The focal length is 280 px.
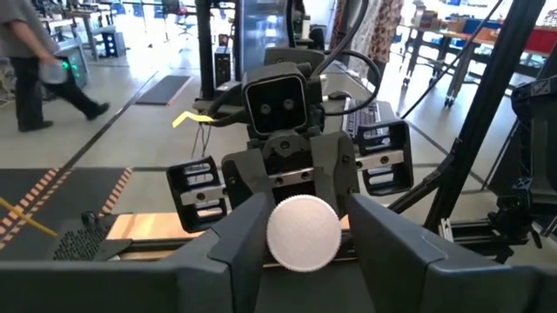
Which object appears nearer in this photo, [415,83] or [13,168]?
[13,168]

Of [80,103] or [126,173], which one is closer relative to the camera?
[126,173]

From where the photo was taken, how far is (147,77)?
4602 mm

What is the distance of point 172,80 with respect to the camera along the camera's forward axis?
445.9cm

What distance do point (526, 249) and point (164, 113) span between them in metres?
3.57

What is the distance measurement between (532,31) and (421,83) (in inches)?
184.22

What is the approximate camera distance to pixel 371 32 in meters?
4.44

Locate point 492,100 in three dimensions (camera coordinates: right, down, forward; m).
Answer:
(0.368, -0.103, 0.486)

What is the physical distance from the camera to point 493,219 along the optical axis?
0.73m

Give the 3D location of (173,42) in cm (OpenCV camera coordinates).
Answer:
(-199.2, -218.5, 521.5)

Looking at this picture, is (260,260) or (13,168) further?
(13,168)

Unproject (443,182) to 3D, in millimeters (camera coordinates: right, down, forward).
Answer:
(334, 47, 576)

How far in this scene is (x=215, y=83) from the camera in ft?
3.59

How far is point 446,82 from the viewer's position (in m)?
4.48

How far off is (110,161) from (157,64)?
318.0 centimetres

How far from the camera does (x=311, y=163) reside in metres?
0.22

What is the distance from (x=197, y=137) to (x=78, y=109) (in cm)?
155.9

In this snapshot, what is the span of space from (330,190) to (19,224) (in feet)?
7.55

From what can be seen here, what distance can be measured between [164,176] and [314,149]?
231.3 cm

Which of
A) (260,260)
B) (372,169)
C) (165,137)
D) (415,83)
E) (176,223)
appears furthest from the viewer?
(415,83)

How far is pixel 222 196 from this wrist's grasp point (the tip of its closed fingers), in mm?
131

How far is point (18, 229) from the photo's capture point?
67.11 inches

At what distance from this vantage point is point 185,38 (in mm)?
5225

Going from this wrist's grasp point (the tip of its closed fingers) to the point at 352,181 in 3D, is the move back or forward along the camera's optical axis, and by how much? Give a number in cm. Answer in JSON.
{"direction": "forward", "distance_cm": 9.4}

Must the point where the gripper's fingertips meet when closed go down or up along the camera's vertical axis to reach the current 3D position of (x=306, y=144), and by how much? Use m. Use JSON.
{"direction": "up", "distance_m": 0.030}

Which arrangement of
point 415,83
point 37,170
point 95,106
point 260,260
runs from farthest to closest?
point 415,83, point 95,106, point 37,170, point 260,260

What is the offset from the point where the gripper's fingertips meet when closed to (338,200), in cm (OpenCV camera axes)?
(3.1, 1.0, 9.1)
